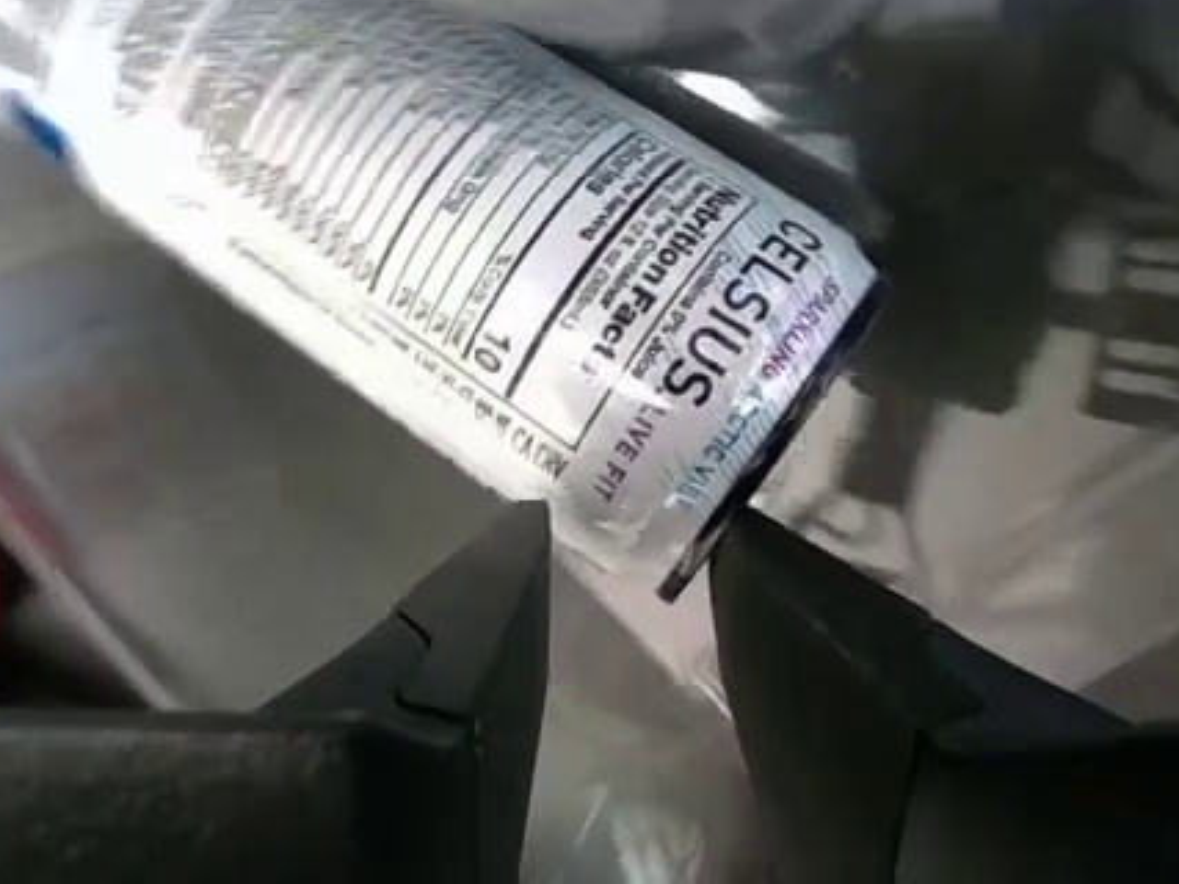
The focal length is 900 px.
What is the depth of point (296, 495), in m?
0.21
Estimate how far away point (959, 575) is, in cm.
16.2
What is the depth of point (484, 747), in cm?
6.2
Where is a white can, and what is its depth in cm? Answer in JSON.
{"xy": [459, 250], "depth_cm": 10.5}
